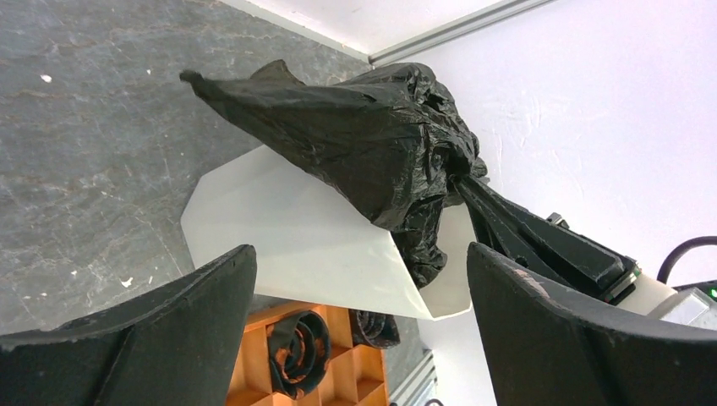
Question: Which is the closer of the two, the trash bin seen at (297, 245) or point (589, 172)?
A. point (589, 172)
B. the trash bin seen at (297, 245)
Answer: B.

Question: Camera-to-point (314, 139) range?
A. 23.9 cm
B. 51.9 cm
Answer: A.

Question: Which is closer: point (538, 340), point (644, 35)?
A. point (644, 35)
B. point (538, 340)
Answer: B.

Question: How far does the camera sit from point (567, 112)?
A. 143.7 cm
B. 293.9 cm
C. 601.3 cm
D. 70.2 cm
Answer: D.

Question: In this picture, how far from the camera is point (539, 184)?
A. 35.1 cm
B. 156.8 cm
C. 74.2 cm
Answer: C.

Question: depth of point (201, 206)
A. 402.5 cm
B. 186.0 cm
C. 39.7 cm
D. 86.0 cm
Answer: C.

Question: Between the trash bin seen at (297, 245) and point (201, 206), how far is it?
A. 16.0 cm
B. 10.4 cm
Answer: A.

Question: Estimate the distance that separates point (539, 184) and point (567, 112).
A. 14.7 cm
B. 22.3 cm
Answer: A.

